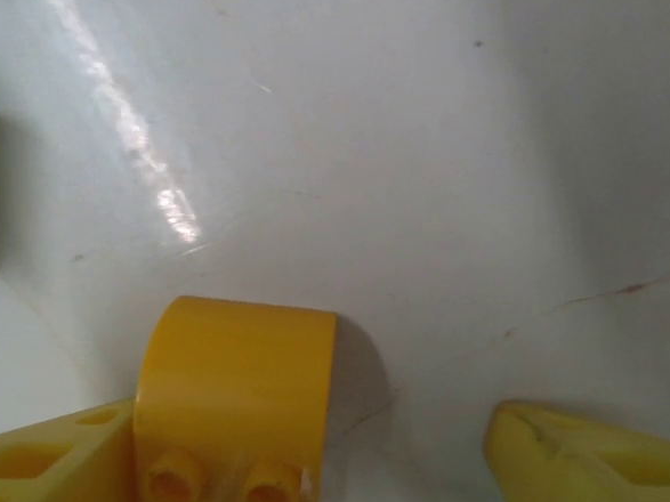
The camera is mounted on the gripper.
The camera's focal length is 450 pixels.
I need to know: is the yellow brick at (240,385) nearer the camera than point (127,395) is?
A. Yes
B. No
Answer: A.
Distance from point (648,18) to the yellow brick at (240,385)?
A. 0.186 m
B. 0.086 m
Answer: B.
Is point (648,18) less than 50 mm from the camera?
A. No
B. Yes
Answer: A.
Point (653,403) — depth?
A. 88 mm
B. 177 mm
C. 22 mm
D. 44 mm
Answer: A.
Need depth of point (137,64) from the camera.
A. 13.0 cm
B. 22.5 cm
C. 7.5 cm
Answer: C.
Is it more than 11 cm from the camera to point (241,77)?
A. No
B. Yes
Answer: A.
